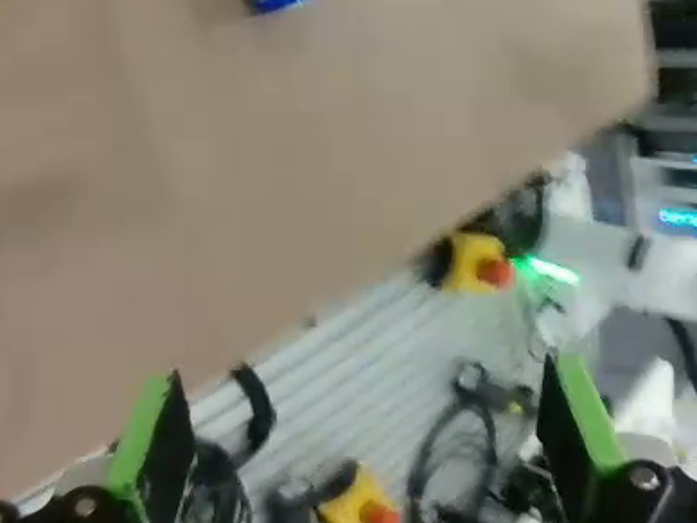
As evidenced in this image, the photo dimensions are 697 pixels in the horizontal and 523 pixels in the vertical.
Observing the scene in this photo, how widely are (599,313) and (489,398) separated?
0.710 feet

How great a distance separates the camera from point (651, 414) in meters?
1.179

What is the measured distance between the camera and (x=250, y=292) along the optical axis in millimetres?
528

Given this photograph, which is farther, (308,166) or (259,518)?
(259,518)

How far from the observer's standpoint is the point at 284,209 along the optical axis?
1.760 feet

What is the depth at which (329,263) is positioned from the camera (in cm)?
57.7

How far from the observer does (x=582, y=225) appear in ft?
3.155

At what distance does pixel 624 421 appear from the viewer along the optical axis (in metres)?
1.120

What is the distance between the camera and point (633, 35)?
2.897ft

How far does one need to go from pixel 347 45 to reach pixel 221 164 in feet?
0.524

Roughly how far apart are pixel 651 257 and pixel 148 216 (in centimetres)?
69.6

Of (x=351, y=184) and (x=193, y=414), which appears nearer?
(x=351, y=184)

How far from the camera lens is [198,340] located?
1.655ft

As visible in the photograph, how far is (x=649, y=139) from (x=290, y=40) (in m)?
2.627

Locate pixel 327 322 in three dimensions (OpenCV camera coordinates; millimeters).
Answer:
(-24, 73, 769)

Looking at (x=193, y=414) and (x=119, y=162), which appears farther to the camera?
(x=193, y=414)

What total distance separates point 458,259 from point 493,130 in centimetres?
19.8

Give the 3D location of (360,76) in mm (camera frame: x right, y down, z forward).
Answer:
(11, -164, 562)

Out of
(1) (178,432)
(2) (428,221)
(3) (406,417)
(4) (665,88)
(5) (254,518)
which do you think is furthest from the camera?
(4) (665,88)

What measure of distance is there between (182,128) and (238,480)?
0.409 m

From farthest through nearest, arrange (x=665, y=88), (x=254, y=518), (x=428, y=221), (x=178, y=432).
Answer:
(x=665, y=88)
(x=254, y=518)
(x=428, y=221)
(x=178, y=432)

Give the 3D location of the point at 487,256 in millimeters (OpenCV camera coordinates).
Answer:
(183, -6, 845)

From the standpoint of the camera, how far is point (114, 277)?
1.477 ft
